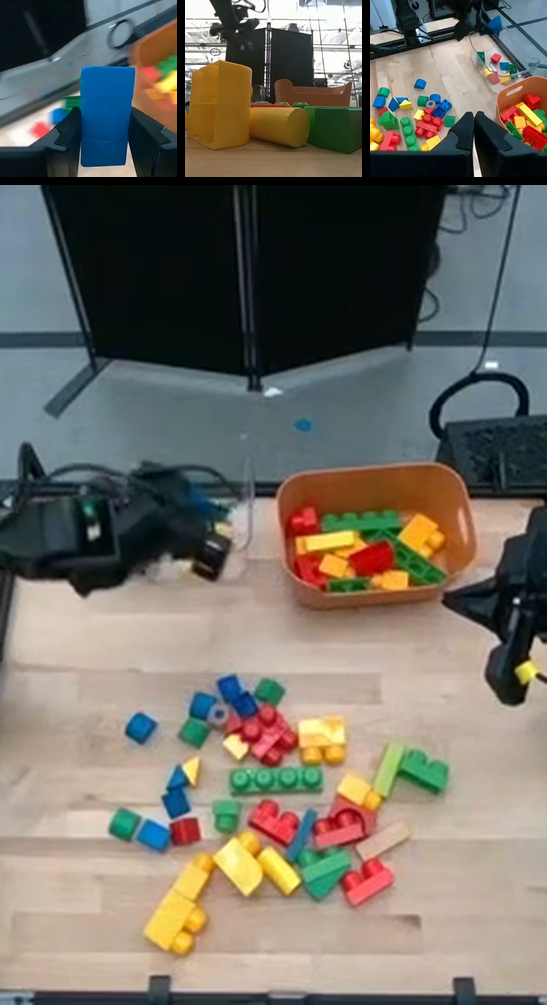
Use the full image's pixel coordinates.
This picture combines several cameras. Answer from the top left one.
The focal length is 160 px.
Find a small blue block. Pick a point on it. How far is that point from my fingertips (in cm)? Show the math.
Where the fingertips would meet: at (101, 118), depth ≈ 11.0 cm
Small blue block: at (107, 115), depth ≈ 9.4 cm
Forward = object depth - fingertip depth = 9.4 - 11.0 = -1.6 cm
Right of the fingertips ≈ 0.2 cm
Down from the fingertips ≈ -0.4 cm
Distance = sqrt(forward^2 + right^2 + down^2) = sqrt((-1.6)^2 + 0.2^2 + (-0.4)^2) = 1.7 cm
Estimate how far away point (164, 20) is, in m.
0.879
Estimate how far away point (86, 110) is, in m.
0.093
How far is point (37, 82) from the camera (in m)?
1.441
